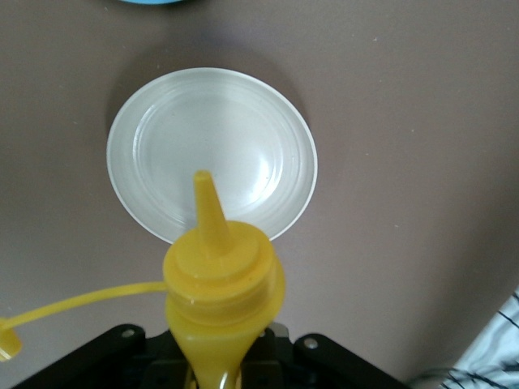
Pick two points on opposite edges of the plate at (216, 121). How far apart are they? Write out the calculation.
Actual span ≈ 19.6 cm
Edge pixels: (107, 158), (315, 150)
Span in the image = √((315 − 107)² + (158 − 150)²) = 208 px
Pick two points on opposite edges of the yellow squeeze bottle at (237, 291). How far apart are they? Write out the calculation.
Actual span ≈ 4.3 cm
Edge pixels: (164, 265), (280, 307)
Span in the image = √((280 − 164)² + (307 − 265)²) = 123 px
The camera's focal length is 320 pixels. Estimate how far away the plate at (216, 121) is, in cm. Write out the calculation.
Depth = focal length × actual span ÷ span in the image = 320 × 19.6 ÷ 208 = 30.2 cm
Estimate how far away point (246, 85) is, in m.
0.265
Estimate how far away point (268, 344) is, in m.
0.111
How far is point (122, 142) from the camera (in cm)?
29.1
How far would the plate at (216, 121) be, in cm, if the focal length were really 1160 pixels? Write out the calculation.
Depth = focal length × actual span ÷ span in the image = 1160 × 19.6 ÷ 208 = 109.3 cm
